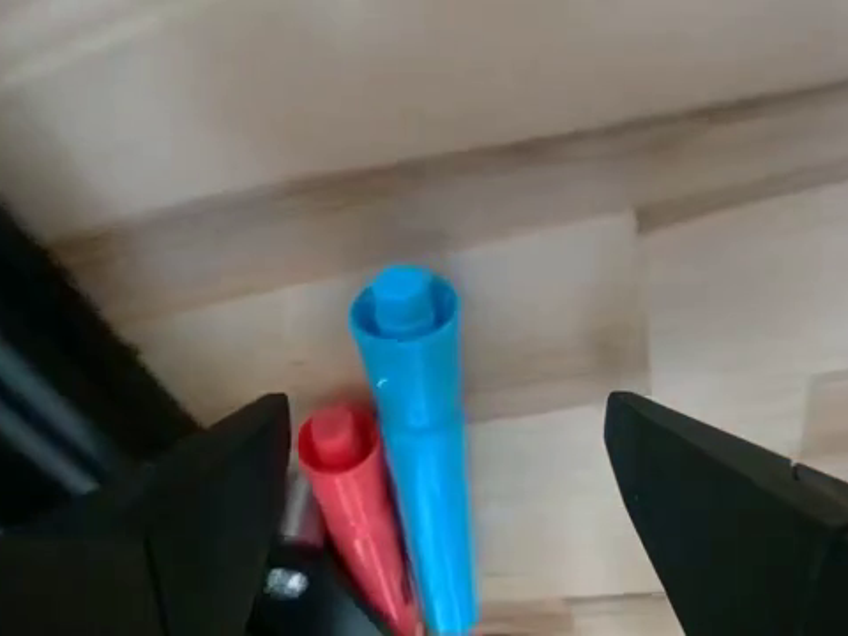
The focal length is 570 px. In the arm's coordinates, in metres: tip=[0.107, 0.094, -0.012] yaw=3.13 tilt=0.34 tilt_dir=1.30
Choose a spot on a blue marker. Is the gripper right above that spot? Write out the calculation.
Blue marker: pixel (416, 440)
Spot straight below the gripper: (455, 422)
Error right in the image ≈ -0.007 m
Error up in the image ≈ -0.001 m
Image right, in the arm's axes = (cos(yaw), sin(yaw)) = (cos(3.13), sin(3.13)) = (-1.000, 0.012)
Image up, in the arm's axes = (-sin(yaw), cos(yaw)) = (-0.012, -1.000)
Move = error right * image right + error up * image up = -0.007 * (-1.000, 0.012) + (-0.001) * (-0.012, -1.000) = (0.007, 0.001) m
New position = tip + move = (0.107, 0.094) + (0.007, 0.001) = (0.114, 0.095) m
Length of the move = sqrt(0.007^2 + 0.001^2) = 0.007 m
Lined up (within 0.02 m)? 0.007 < 0.02, so yes
